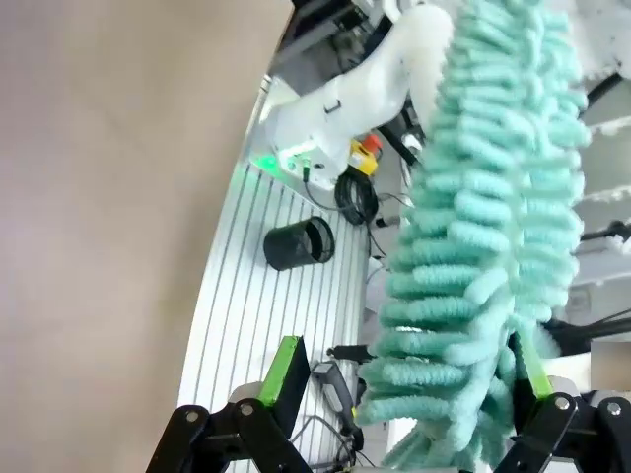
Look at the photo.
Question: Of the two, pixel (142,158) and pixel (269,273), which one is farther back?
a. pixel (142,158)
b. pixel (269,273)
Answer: b. pixel (269,273)

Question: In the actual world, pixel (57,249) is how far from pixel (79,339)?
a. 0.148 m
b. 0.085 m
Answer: b. 0.085 m

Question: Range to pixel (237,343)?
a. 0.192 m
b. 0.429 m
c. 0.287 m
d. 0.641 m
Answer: d. 0.641 m

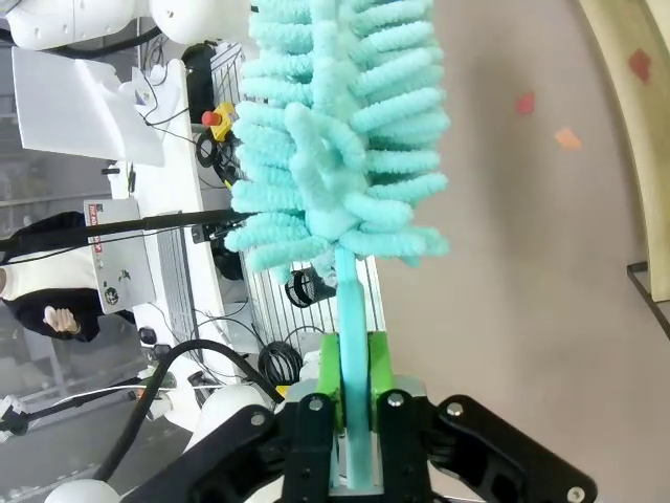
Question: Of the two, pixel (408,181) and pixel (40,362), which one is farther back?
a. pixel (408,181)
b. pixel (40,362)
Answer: b. pixel (40,362)

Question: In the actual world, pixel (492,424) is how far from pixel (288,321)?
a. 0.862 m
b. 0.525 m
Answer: a. 0.862 m

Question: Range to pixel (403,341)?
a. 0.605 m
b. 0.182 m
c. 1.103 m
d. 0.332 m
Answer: a. 0.605 m

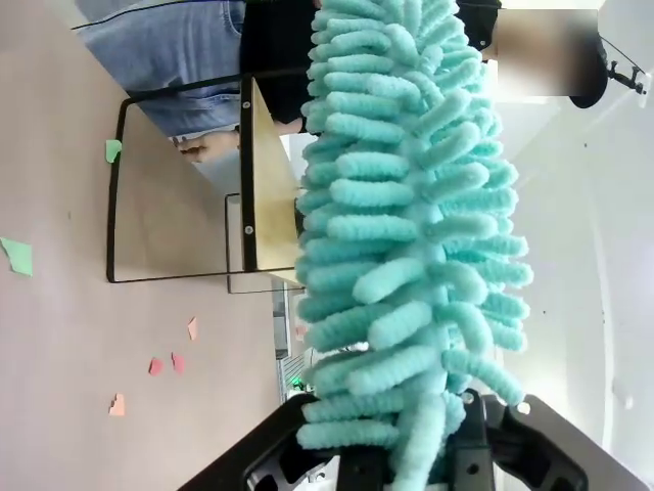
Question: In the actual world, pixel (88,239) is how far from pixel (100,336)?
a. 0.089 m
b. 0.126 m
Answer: b. 0.126 m

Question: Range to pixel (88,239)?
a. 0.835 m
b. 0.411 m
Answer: b. 0.411 m

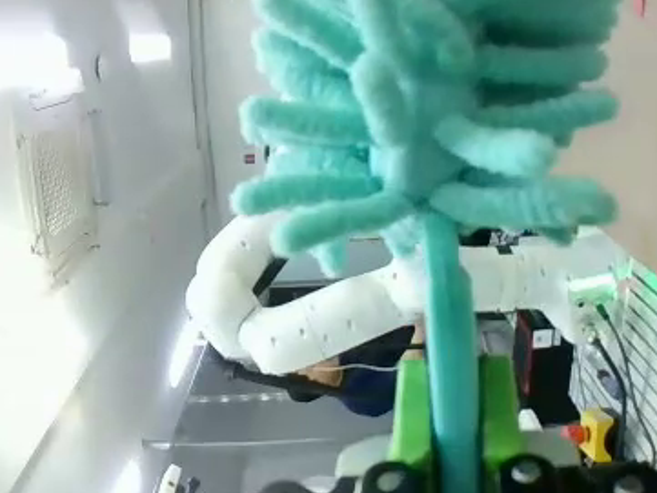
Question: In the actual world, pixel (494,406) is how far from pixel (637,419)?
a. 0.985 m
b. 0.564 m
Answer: a. 0.985 m

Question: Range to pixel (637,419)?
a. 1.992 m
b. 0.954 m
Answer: b. 0.954 m

